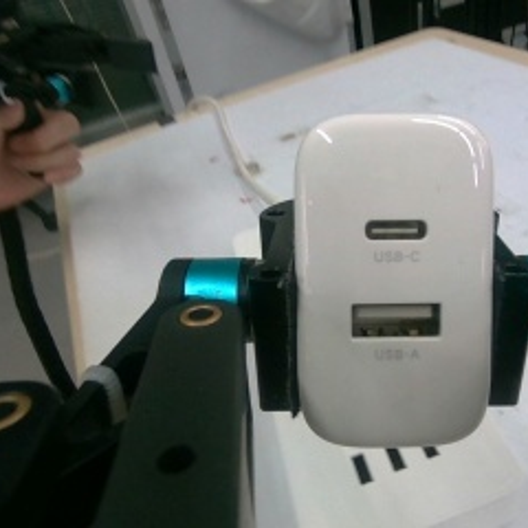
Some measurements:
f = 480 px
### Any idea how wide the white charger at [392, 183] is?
34 mm.

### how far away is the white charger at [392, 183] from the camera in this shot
84 mm.

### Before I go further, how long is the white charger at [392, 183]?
60 mm.

